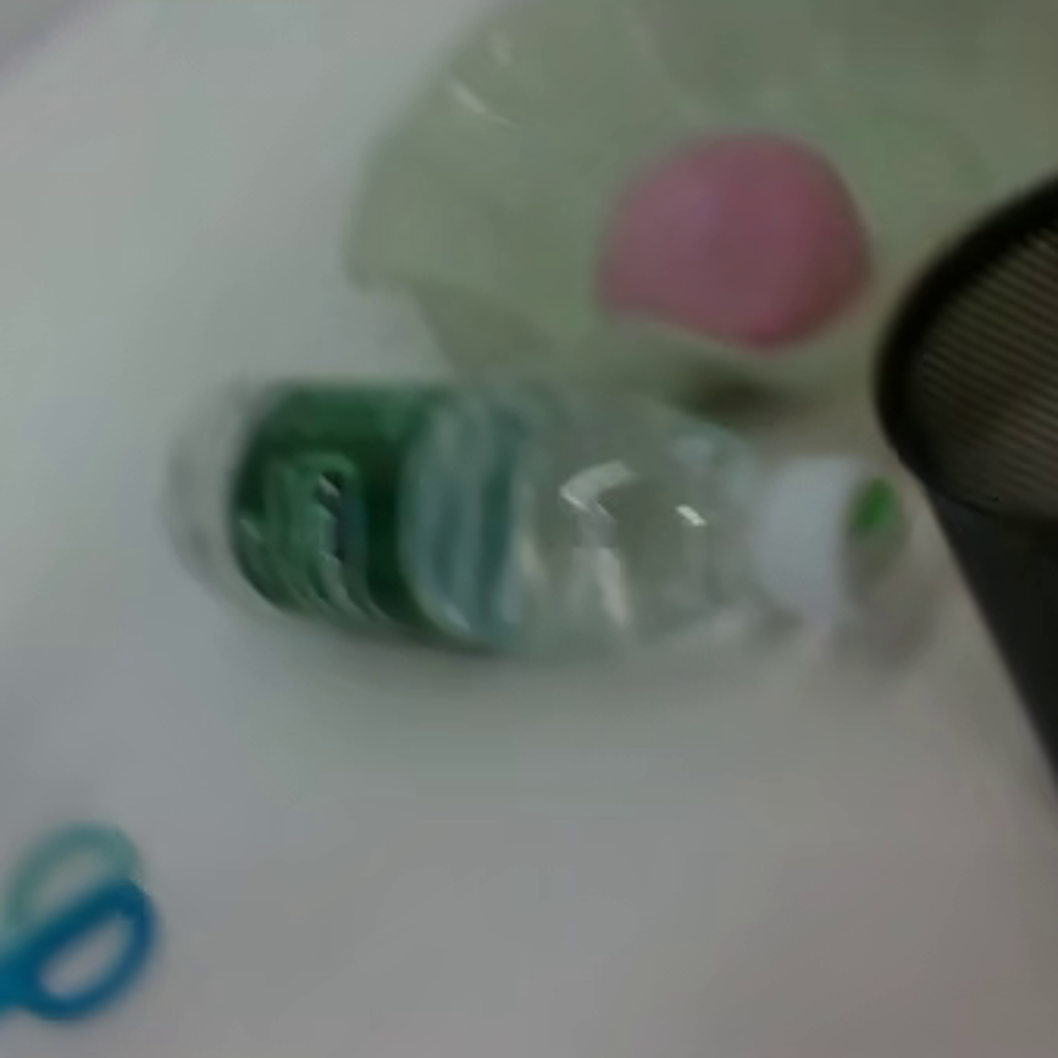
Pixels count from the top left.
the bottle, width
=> 6 cm
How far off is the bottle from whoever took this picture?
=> 39 cm
